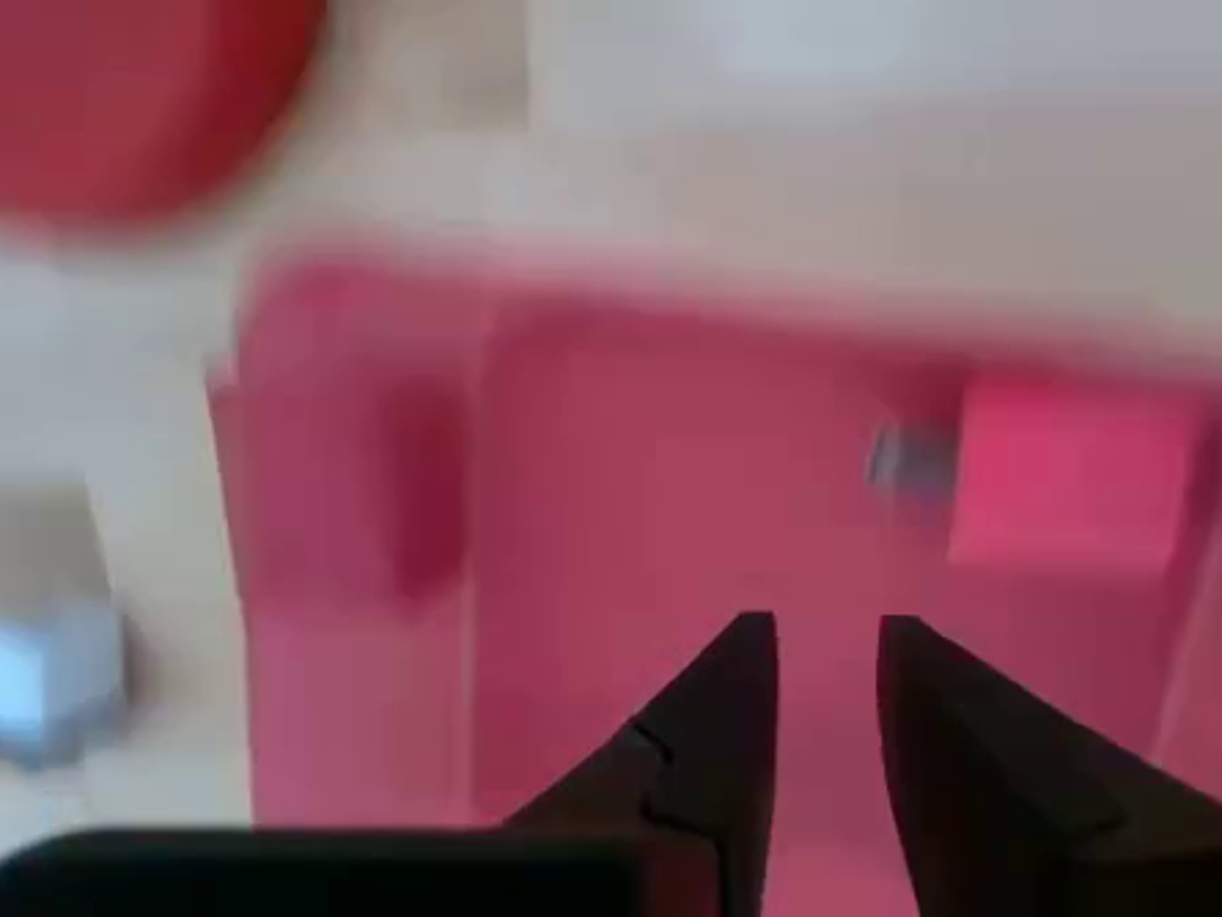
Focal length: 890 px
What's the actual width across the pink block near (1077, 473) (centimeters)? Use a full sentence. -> The pink block near (1077, 473) has a width of 3.9 centimeters.
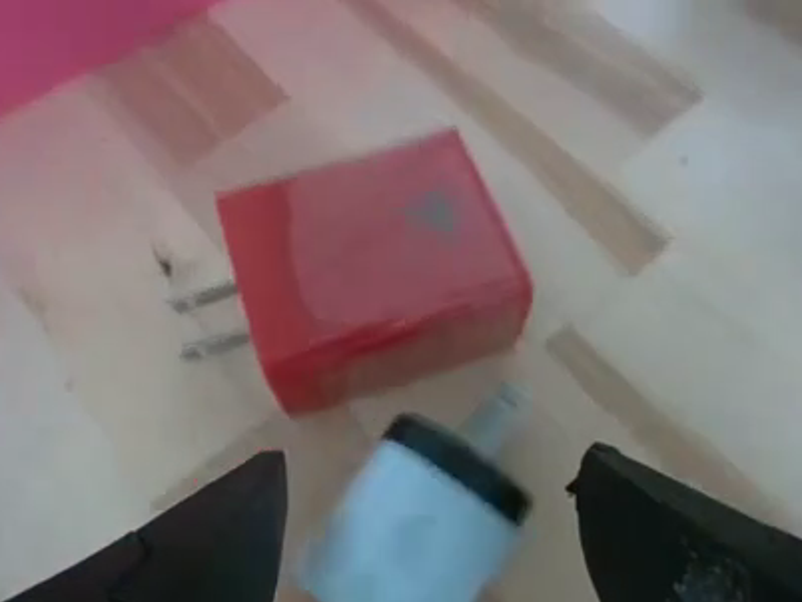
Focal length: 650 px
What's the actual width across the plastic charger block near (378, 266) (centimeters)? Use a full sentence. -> The plastic charger block near (378, 266) has a width of 5.5 centimeters.
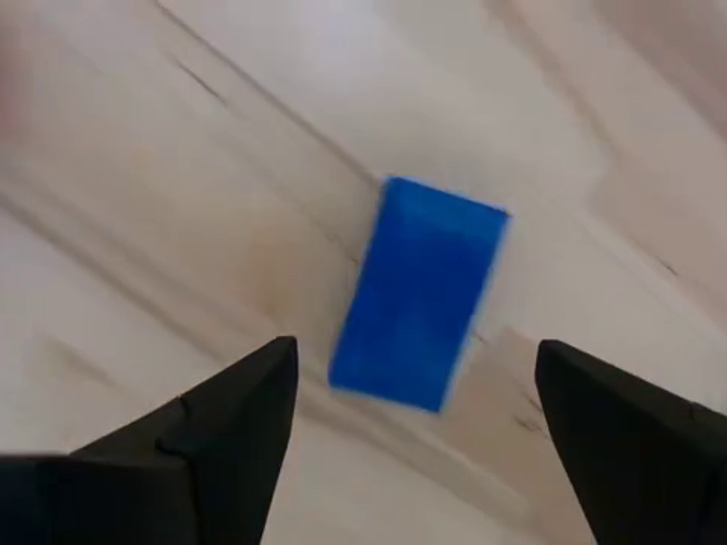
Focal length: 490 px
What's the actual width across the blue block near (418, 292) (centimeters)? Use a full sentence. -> The blue block near (418, 292) has a width of 3.3 centimeters.
